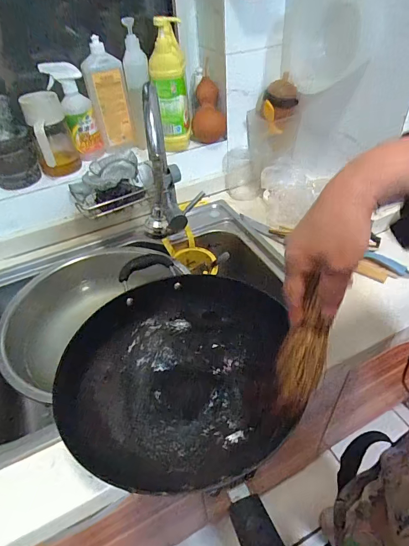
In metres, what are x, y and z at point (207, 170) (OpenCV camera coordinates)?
(0.009, -0.277, 0.947)

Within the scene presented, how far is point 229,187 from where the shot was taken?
999 millimetres

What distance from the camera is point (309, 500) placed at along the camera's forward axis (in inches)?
43.84

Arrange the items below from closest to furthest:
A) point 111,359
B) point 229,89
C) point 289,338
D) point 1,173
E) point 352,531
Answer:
point 352,531
point 289,338
point 111,359
point 1,173
point 229,89

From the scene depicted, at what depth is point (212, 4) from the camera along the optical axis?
75.3cm

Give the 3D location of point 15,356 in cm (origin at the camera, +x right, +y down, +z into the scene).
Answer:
(-35.2, 15.5, 65.5)

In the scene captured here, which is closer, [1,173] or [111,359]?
[111,359]

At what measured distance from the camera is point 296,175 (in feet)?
2.845

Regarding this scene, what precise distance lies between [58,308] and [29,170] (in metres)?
0.311

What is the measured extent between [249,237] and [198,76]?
1.411ft

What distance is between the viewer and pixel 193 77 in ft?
2.915

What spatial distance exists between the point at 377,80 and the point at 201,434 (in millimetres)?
765

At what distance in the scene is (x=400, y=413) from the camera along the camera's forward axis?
4.028ft

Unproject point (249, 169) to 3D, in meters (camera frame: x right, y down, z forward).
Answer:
(0.121, -0.280, 0.939)

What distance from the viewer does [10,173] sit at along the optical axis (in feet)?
2.504

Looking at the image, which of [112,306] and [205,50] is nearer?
[112,306]

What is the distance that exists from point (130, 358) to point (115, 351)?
0.026 metres

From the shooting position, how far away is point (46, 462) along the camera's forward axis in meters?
0.488

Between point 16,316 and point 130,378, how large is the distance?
0.985ft

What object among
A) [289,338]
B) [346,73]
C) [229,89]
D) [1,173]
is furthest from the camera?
[229,89]

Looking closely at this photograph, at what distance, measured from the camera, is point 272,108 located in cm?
79.4

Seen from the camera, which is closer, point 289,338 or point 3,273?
point 289,338

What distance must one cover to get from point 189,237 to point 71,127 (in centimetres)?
36.7
